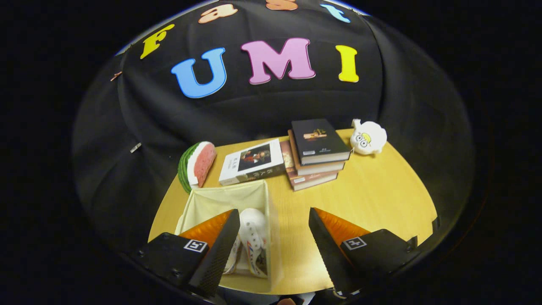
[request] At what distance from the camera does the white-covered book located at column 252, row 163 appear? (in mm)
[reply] 521
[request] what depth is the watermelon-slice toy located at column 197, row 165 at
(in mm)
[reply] 523
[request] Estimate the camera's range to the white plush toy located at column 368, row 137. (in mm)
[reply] 493
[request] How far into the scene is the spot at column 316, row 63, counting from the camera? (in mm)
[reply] 554
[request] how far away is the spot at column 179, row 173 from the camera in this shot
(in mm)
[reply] 512
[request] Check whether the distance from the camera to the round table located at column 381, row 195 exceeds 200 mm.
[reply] yep
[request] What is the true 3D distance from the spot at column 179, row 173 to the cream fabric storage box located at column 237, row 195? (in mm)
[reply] 383
